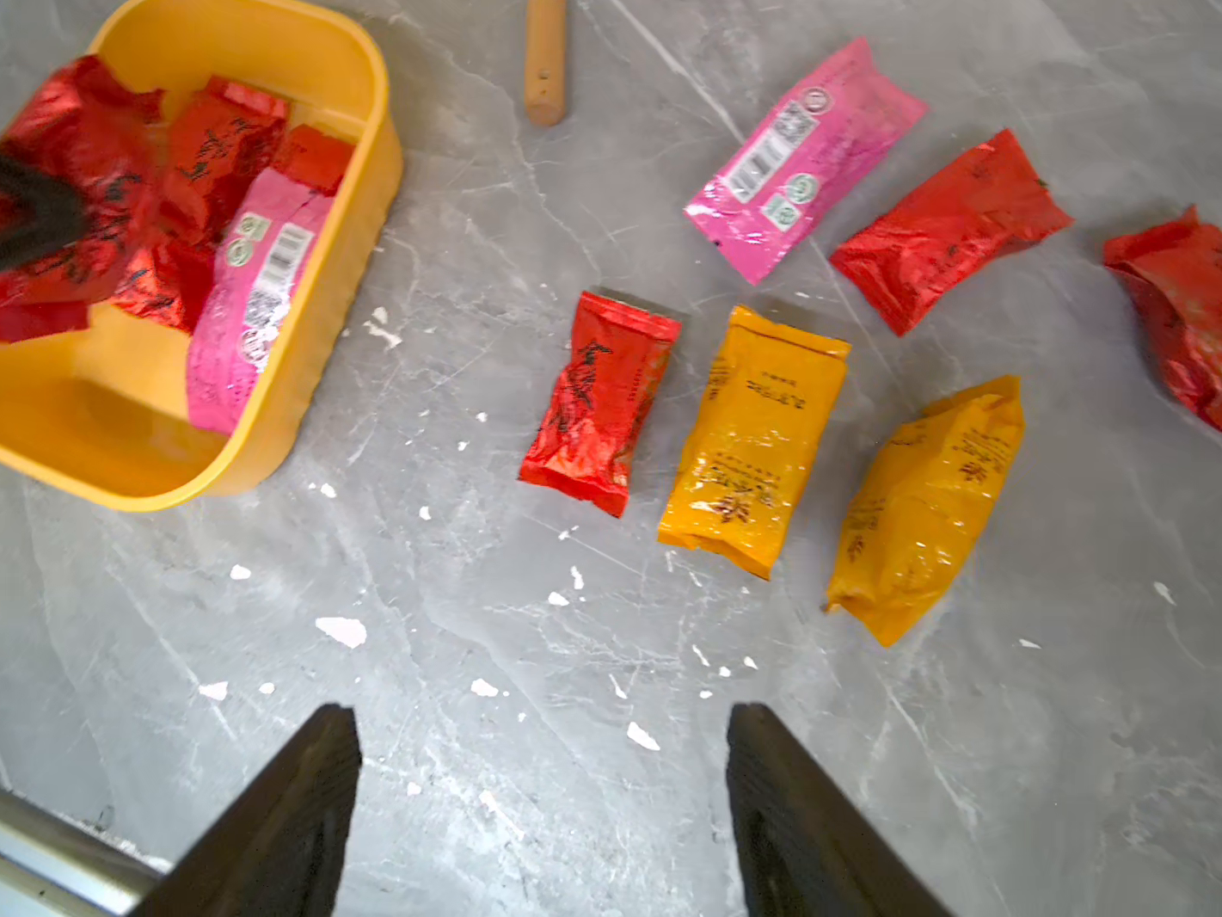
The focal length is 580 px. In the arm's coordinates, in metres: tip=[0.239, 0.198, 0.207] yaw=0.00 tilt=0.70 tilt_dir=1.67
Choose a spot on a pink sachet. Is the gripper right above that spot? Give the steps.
Pink sachet: pixel (798, 153)
Going straight down, the gripper lands at: (565, 610)
Gap right in the image ≈ 0.118 m
Gap up in the image ≈ 0.209 m
Image right, in the arm's axes = (cos(yaw), sin(yaw)) = (cos(0.00), sin(0.00)) = (1.000, 0.000)
Image up, in the arm's axes = (-sin(yaw), cos(yaw)) = (0.000, 1.000)
Move = gap right × image right + gap up × image up = 0.118 × (1.000, 0.000) + 0.209 × (0.000, 1.000) = (0.118, 0.209) m
Target = tip + move = (0.239, 0.198) + (0.118, 0.209) = (0.357, 0.407) m
Length of the move = √(0.118² + 0.209²) = 0.240 m
Lined up (within 0.02 m)? 0.240 ≥ 0.02, so no
